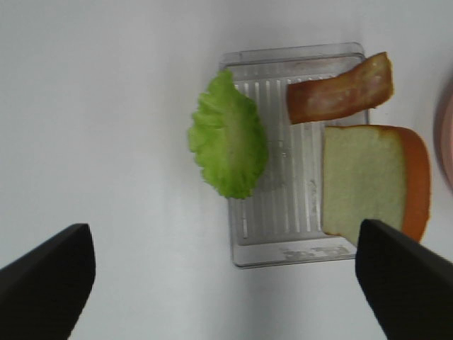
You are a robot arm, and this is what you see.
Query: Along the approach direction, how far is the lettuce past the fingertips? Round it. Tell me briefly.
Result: 8 inches more.
